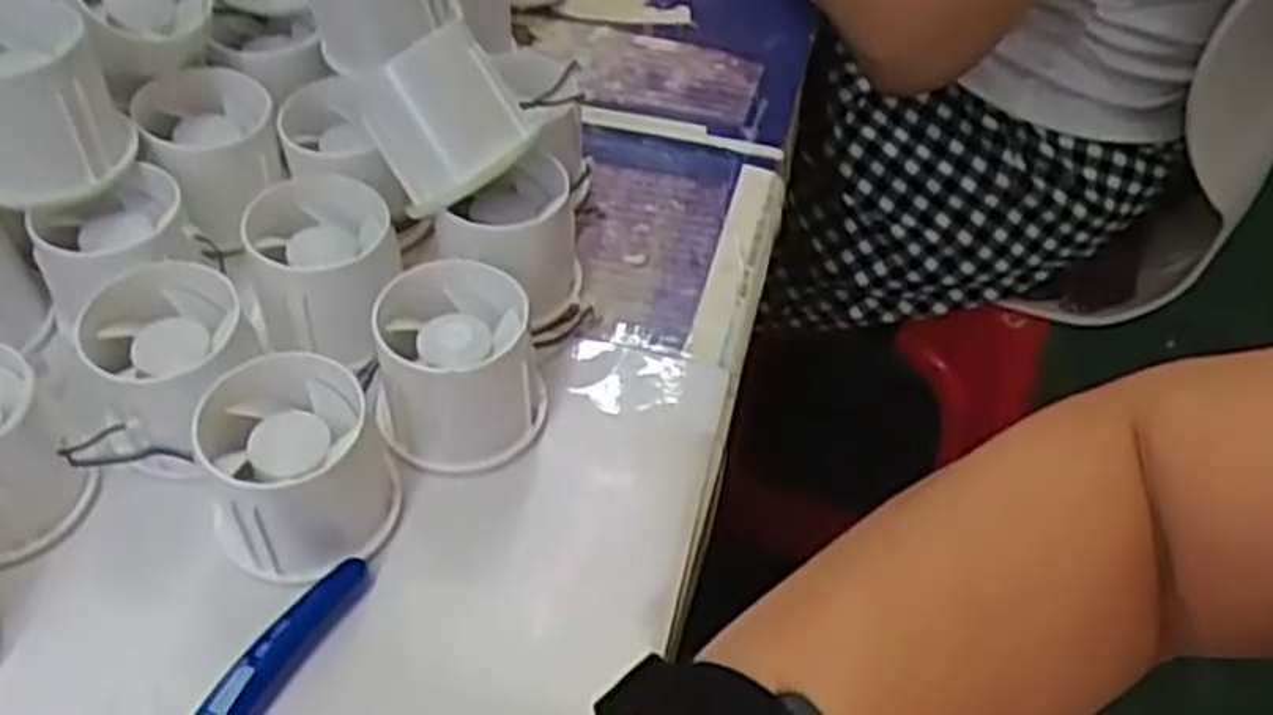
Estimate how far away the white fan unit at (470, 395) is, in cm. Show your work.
Endpoints: (459, 258), (459, 473)
True size ~ 7.3 cm
Apparent size = 473 - 258 = 215 px
Focal length ~ 1100 px
Distance from the camera = focal length * true size / apparent size = 1100 * 7.3 / 215 = 37.3 cm
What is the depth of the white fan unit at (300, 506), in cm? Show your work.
Endpoints: (296, 351), (296, 584)
True size ~ 7.3 cm
Apparent size = 584 - 351 = 233 px
Distance from the camera = focal length * true size / apparent size = 1100 * 7.3 / 233 = 34.5 cm
